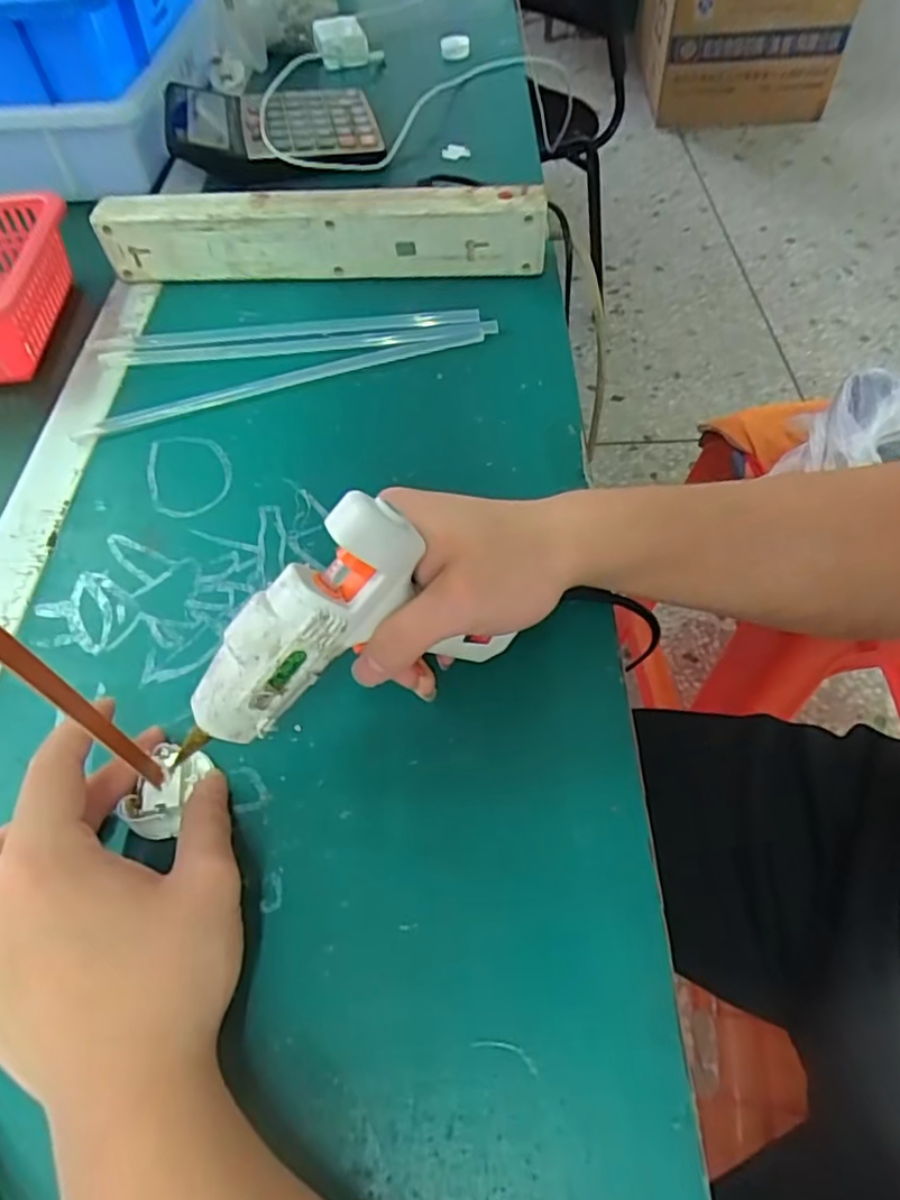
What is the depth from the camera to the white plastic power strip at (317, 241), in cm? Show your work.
Opposite edges: (98, 238), (547, 229)
Real size across the view: about 32.1 cm
Apparent size = sqrt((547 - 98)^2 + (238 - 229)^2) = 449 px
Focal length: about 680 px
Distance from the camera = focal length * real size / apparent size = 680 * 32.1 / 449 = 48.6 cm
